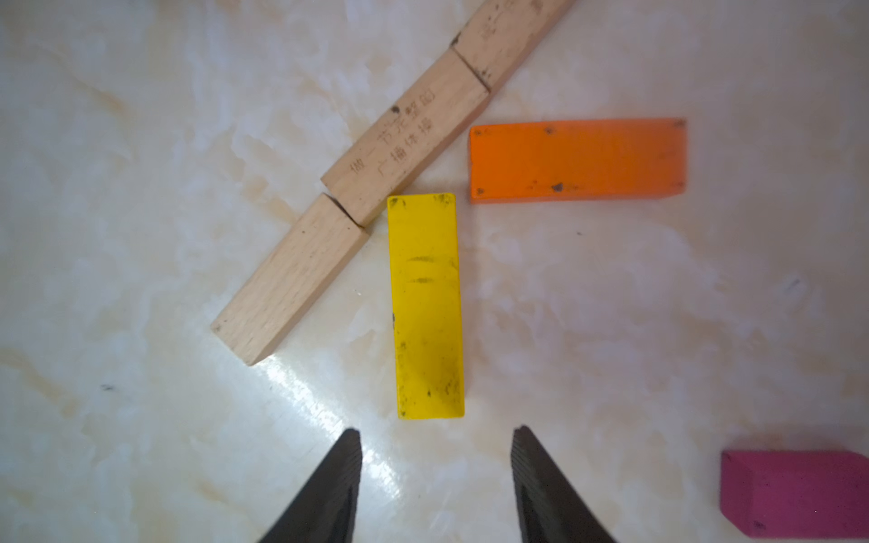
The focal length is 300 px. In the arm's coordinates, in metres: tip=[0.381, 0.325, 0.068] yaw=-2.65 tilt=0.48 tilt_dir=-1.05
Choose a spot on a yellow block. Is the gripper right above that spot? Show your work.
Yellow block: at (423, 236)
Spot straight below the gripper: (433, 399)
Offset right in the picture ≈ -0.004 m
Offset up in the picture ≈ 0.066 m
Picture right, in the arm's axes = (cos(yaw), sin(yaw)) = (cos(-2.65), sin(-2.65)) = (-0.882, -0.472)
Picture up, in the arm's axes = (-sin(yaw), cos(yaw)) = (0.472, -0.882)
Move = offset right · picture right + offset up · picture up = -0.004 · (-0.882, -0.472) + 0.066 · (0.472, -0.882) = (0.035, -0.056) m
Target = tip + move = (0.381, 0.325) + (0.035, -0.056) = (0.416, 0.269) m
Length of the move = √(0.035² + (-0.056)²) = 0.066 m
Lined up (within 0.02 m)? 0.066 ≥ 0.02, so no
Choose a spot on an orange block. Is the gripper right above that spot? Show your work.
Orange block: at (611, 159)
Spot straight below the gripper: (433, 399)
Offset right in the picture ≈ 0.073 m
Offset up in the picture ≈ 0.096 m
Picture right, in the arm's axes = (cos(yaw), sin(yaw)) = (cos(-2.65), sin(-2.65)) = (-0.882, -0.472)
Picture up, in the arm's axes = (-sin(yaw), cos(yaw)) = (0.472, -0.882)
Move = offset right · picture right + offset up · picture up = 0.073 · (-0.882, -0.472) + 0.096 · (0.472, -0.882) = (-0.019, -0.119) m
Target = tip + move = (0.381, 0.325) + (-0.019, -0.119) = (0.362, 0.206) m
Length of the move = √((-0.019)² + (-0.119)²) = 0.121 m
Lined up (within 0.02 m)? 0.121 ≥ 0.02, so no
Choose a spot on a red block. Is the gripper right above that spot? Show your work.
Red block: at (780, 500)
Spot straight below the gripper: (433, 399)
Offset right in the picture ≈ 0.150 m
Offset up in the picture ≈ -0.038 m
Picture right, in the arm's axes = (cos(yaw), sin(yaw)) = (cos(-2.65), sin(-2.65)) = (-0.882, -0.472)
Picture up, in the arm's axes = (-sin(yaw), cos(yaw)) = (0.472, -0.882)
Move = offset right · picture right + offset up · picture up = 0.150 · (-0.882, -0.472) + (-0.038) · (0.472, -0.882) = (-0.150, -0.037) m
Target = tip + move = (0.381, 0.325) + (-0.150, -0.037) = (0.231, 0.288) m
Length of the move = √((-0.150)² + (-0.037)²) = 0.154 m
Lined up (within 0.02 m)? 0.154 ≥ 0.02, so no
